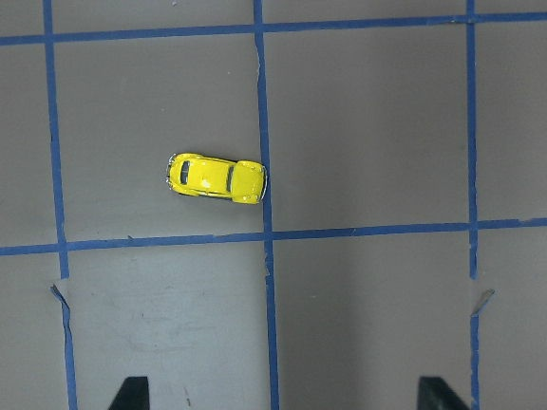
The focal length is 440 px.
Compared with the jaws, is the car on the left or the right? Left
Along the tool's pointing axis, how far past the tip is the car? 32.6 cm
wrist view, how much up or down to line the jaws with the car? Up by 8.2 cm
